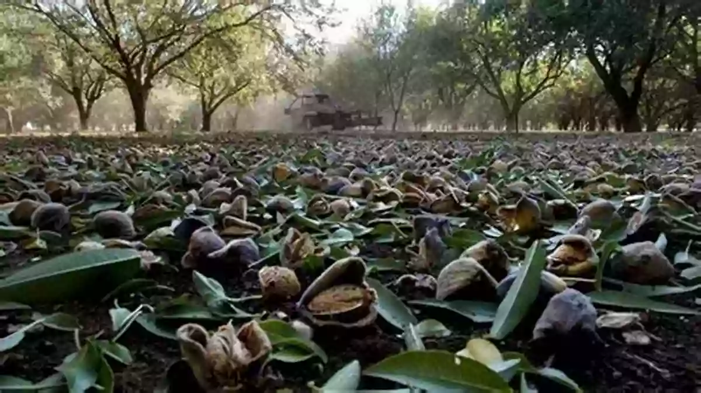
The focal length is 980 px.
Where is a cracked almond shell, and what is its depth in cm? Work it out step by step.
Location: (340, 296)
Edge pixels: (302, 313), (367, 284)
Apparent size = √((367 - 302)² + (313 - 284)²) = 71 px
True size ≈ 3.4 cm
Depth = focal length · true size / apparent size = 980 · 3.4 / 71 = 46.9 cm
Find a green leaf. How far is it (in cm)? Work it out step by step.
Location: (520, 294)
Edge pixels: (498, 339), (542, 247)
Apparent size = √((542 - 498)² + (339 - 247)²) = 102 px
True size ≈ 4.9 cm
Depth = focal length · true size / apparent size = 980 · 4.9 / 102 = 47.1 cm
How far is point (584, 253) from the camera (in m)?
0.48
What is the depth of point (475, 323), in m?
0.47
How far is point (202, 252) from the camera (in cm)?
48.5
